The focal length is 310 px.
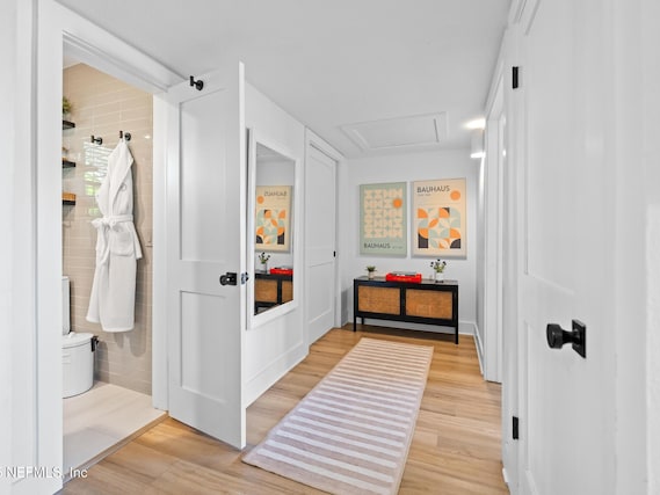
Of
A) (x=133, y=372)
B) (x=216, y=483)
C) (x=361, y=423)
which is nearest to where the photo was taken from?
(x=216, y=483)

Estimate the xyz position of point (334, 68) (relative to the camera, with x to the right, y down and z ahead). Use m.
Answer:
(0.03, -1.19, 2.09)

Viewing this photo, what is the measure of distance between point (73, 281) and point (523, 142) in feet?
10.5

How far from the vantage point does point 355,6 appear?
59.1 inches

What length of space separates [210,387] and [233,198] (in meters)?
1.14

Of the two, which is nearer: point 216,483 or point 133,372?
point 216,483

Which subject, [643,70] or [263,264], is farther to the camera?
[263,264]

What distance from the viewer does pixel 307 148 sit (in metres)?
3.24

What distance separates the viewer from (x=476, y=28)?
165 cm

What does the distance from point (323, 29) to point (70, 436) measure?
9.03 ft

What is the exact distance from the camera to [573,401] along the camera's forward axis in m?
0.80

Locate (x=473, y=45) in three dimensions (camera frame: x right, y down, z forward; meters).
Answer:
(0.83, -1.16, 1.80)

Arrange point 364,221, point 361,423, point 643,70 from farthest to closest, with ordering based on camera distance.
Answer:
point 364,221 → point 361,423 → point 643,70

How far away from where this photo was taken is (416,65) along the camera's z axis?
2022 millimetres

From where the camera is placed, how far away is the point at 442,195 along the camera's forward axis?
3991 millimetres

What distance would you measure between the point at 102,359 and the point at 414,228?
354 centimetres

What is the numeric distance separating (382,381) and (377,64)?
238 centimetres

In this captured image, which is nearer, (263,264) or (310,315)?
(263,264)

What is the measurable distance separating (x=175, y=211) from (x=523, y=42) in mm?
2055

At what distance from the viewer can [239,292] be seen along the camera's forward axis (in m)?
1.74

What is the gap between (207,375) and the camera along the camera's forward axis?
6.30 feet

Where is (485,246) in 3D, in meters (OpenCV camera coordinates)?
(1.36, -0.01, 2.74)

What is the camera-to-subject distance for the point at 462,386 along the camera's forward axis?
2.55m
